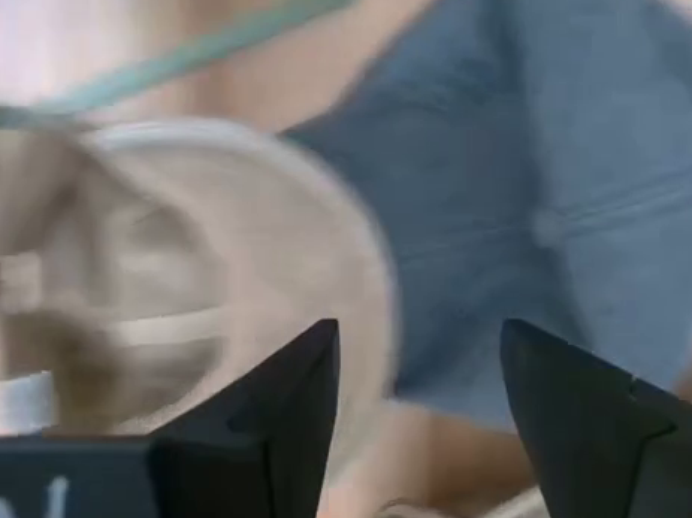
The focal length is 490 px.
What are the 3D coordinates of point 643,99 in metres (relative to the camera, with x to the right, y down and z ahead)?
(0.096, -0.052, 0.148)

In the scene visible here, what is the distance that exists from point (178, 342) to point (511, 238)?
0.168 m

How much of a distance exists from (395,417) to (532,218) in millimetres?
132

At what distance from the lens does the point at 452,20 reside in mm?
186

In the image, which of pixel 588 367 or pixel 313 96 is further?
pixel 313 96

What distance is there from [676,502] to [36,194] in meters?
0.321

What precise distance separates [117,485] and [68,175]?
0.955 ft

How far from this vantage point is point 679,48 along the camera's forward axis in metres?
0.169

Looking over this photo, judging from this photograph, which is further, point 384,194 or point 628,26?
point 384,194

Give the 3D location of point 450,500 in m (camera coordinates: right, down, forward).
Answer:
(0.050, 0.114, 0.224)

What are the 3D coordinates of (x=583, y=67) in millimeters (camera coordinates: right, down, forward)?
(79, -64, 155)

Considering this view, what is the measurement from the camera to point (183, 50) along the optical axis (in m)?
0.273

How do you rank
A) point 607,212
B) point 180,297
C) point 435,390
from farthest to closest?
point 180,297, point 435,390, point 607,212

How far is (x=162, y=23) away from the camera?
0.902 feet

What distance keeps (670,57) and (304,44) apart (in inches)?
6.61

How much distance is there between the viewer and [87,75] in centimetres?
29.4

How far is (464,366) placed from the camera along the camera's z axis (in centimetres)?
18.8

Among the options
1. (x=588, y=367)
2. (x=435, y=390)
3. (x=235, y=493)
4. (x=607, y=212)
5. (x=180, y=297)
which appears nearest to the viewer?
(x=235, y=493)

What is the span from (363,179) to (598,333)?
11.0 cm

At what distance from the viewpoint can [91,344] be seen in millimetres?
295

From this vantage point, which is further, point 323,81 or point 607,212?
point 323,81

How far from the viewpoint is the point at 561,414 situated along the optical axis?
7.6 cm

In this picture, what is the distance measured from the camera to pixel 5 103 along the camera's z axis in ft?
1.034
